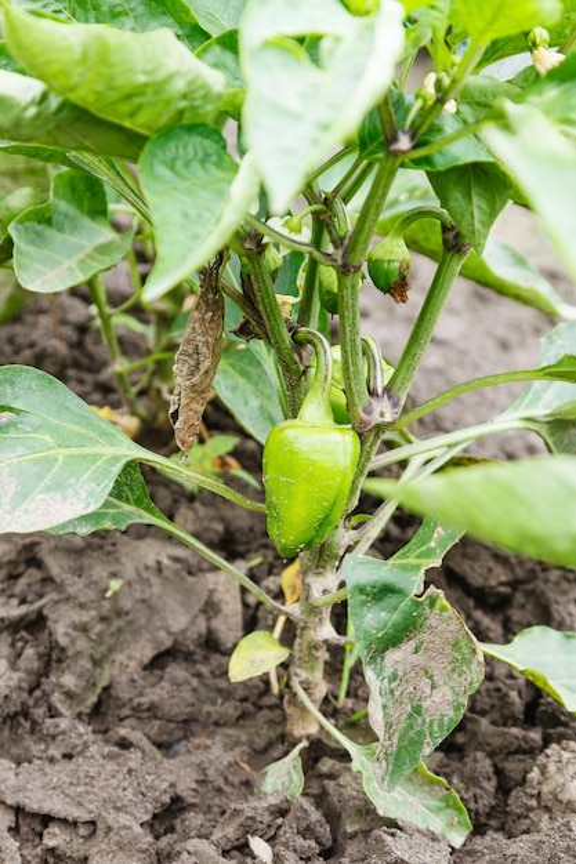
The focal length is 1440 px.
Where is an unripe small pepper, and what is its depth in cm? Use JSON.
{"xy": [310, 464], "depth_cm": 62.2}
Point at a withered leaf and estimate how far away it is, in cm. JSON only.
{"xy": [198, 359], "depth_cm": 64.6}
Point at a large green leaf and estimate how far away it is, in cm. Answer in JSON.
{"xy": [410, 652], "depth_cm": 64.2}
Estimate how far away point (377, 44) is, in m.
0.478
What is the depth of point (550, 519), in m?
0.438
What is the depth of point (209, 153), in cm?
55.1
